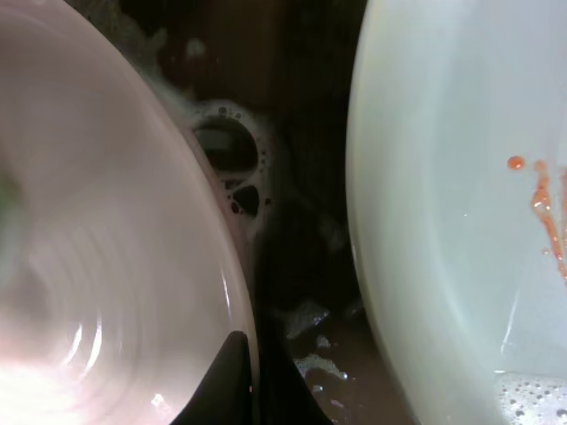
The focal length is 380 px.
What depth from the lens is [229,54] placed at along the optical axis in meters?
0.087

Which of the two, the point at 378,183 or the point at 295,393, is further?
the point at 378,183

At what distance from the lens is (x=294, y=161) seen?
0.089 metres

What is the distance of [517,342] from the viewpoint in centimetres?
8.6

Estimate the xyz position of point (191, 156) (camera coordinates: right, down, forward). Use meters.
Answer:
(-0.022, -0.014, 0.092)

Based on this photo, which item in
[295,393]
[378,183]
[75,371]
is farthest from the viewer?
[75,371]

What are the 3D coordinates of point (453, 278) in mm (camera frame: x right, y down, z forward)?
(37, 14, 86)

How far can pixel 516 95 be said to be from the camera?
2.98 inches

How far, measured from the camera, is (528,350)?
0.086 metres

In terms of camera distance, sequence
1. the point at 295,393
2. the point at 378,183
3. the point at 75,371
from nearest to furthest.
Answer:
the point at 295,393 → the point at 378,183 → the point at 75,371

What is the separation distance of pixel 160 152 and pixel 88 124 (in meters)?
0.021

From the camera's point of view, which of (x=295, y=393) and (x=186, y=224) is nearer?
(x=295, y=393)

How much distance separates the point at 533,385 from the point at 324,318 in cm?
4.7

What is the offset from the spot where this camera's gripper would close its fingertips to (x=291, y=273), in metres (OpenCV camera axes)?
(0.010, -0.020, 0.000)

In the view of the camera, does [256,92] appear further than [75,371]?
No

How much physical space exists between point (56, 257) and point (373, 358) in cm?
8.8

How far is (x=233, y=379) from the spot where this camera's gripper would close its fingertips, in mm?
27

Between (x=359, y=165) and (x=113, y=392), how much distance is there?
0.093 meters

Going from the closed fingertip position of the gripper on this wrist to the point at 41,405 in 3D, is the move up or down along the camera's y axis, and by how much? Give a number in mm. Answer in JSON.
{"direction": "down", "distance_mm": 25}

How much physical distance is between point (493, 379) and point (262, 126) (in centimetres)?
7.7

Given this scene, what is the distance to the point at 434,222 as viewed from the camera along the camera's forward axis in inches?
3.33

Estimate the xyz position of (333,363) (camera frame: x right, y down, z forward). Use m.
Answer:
(0.012, 0.038, 0.098)

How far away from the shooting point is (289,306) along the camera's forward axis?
9.7 cm

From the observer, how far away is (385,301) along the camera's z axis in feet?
0.298

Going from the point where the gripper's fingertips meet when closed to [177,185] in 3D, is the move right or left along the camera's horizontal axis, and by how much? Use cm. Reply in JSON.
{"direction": "left", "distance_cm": 1.8}

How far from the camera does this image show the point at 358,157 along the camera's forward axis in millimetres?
85
